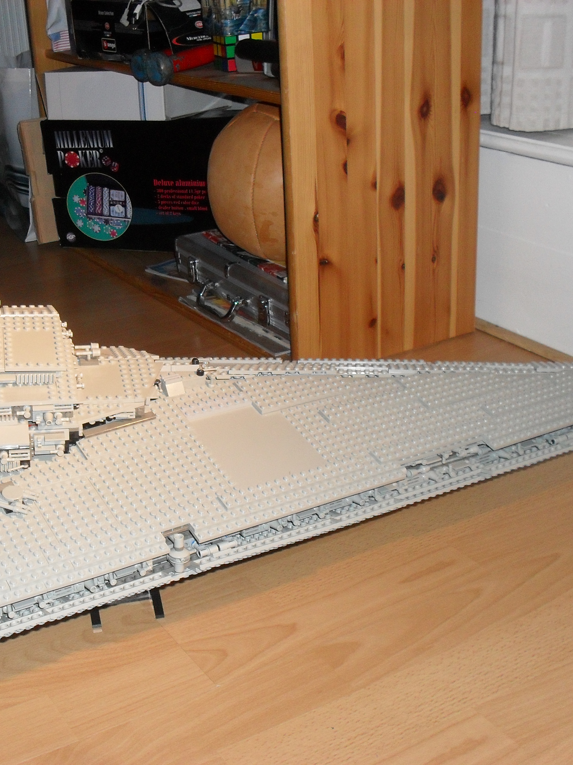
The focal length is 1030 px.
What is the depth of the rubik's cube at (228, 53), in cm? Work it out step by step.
Edges: (212, 36), (263, 36)
Physical span ≈ 7.4 cm
Span in the image = 263 - 212 = 51 px
Distance from the camera = focal length × physical span / span in the image = 1030 × 7.4 / 51 = 149.5 cm
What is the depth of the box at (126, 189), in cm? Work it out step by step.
Edges: (40, 123), (227, 123)
Physical span ≈ 36.1 cm
Span in the image = 227 - 40 = 187 px
Distance from the camera = focal length × physical span / span in the image = 1030 × 36.1 / 187 = 198.8 cm
